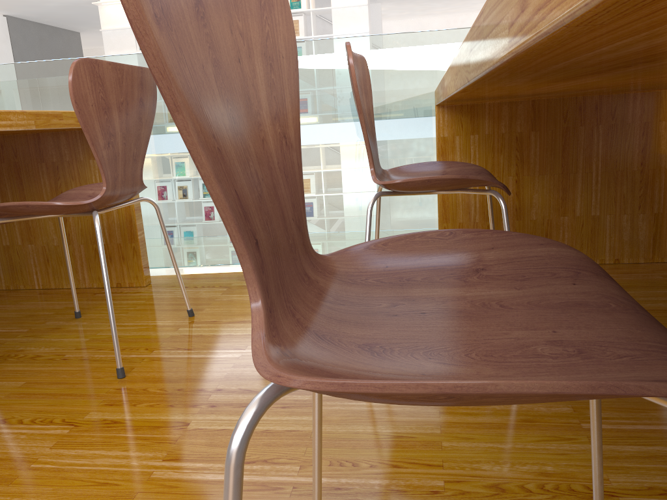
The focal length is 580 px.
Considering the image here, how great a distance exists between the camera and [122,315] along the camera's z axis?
5.71 feet

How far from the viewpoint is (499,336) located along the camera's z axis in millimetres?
430

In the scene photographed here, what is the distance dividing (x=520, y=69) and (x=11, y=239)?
6.97 ft

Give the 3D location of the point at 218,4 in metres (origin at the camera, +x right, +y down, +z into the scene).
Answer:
(-0.09, -0.19, 0.44)

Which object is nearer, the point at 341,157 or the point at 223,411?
the point at 223,411

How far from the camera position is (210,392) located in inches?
47.0

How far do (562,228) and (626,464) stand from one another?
3.90 ft

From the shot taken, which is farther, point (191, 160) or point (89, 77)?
point (191, 160)

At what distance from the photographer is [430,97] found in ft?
6.43

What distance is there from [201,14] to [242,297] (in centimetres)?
150

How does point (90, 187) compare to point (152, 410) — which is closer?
point (152, 410)

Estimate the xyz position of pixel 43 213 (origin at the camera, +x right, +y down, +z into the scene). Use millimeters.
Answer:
(-647, -81, 1292)

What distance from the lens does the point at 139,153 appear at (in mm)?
1462

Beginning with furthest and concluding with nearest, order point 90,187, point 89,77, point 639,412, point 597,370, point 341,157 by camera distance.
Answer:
point 341,157
point 90,187
point 89,77
point 639,412
point 597,370

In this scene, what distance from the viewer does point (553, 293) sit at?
515 millimetres

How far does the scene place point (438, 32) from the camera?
75.2 inches

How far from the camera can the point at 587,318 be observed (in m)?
0.45

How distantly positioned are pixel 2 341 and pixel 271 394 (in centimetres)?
150

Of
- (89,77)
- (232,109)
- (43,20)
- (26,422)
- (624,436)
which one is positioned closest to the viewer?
(232,109)

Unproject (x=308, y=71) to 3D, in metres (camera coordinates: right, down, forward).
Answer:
(-0.09, -0.61, 1.97)

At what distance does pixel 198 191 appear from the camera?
6.83 feet

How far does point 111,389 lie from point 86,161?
39.8 inches

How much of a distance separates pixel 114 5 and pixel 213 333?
7665 mm
